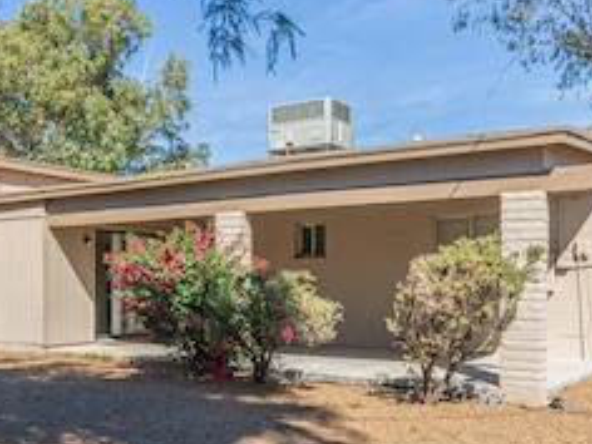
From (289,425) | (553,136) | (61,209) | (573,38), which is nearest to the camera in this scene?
(289,425)

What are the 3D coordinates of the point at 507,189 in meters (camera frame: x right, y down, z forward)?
(2.14, -0.31, 8.49)

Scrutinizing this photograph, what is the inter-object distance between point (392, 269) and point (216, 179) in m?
3.69

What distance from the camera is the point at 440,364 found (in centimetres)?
973

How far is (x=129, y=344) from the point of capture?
13057 millimetres

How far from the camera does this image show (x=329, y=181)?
9.73 metres

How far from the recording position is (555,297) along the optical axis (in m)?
11.9

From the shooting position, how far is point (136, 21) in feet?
78.4

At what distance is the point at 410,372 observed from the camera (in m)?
9.08

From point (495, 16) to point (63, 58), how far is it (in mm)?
12246

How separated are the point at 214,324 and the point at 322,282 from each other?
4208 millimetres

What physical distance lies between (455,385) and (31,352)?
7025mm

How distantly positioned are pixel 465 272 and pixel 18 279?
7866 mm

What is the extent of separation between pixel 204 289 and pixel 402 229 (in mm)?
4502

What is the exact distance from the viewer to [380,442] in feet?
20.6

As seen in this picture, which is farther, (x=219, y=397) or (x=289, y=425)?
(x=219, y=397)

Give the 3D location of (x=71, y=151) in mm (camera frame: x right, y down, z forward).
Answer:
(-7175, -2246, 22843)

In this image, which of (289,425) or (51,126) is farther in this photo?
(51,126)

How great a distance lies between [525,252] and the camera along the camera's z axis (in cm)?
812

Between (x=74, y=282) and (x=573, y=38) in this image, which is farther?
(x=573, y=38)

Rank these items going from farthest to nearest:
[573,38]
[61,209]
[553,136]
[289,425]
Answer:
[573,38]
[61,209]
[553,136]
[289,425]

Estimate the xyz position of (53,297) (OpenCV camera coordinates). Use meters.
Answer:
(-4.22, 1.30, 12.28)

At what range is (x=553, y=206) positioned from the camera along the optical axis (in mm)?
11614
